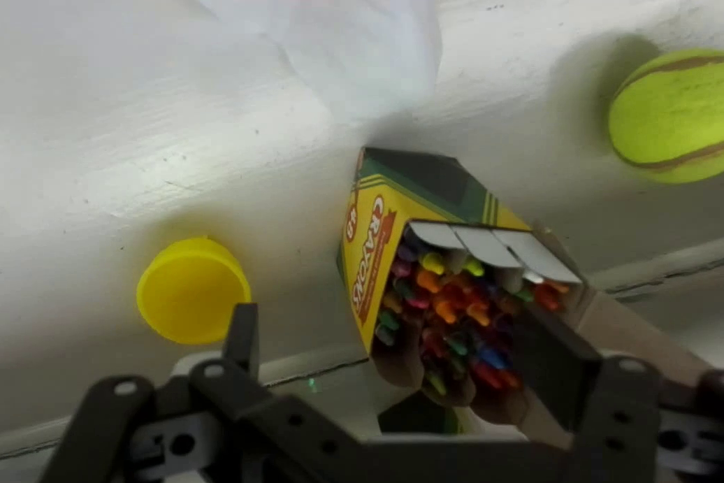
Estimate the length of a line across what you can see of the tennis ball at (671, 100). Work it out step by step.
Real size ≈ 6.1 cm
Endpoints: (671, 52), (671, 183)
Size in pixels = 183 − 52 = 131 px
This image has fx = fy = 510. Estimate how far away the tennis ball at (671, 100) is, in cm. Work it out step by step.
Depth = focal length × real size / size in pixels = 510 × 6.1 / 131 = 23.7 cm
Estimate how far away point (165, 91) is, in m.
0.253
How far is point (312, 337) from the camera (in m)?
0.344
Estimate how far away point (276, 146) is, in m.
0.273
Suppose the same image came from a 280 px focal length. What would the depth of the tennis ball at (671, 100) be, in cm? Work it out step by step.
Depth = focal length × real size / size in pixels = 280 × 6.1 / 131 = 13.0 cm
